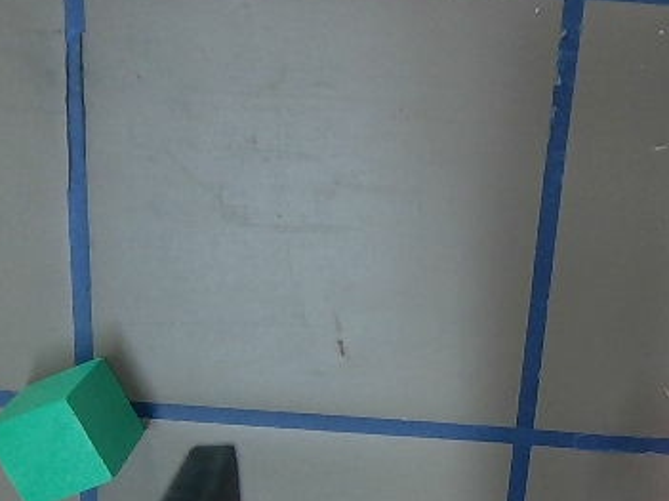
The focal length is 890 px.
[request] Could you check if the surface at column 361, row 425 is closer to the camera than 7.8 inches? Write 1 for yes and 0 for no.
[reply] 0
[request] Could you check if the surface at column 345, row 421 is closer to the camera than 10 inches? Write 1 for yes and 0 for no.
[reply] 0
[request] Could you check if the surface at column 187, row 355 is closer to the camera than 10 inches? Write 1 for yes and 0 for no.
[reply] 0
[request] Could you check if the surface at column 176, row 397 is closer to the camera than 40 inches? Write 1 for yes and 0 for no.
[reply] 1
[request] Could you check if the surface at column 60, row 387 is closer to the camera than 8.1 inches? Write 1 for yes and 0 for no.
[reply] 0
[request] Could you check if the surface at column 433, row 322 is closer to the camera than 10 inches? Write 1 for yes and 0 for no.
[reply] 0
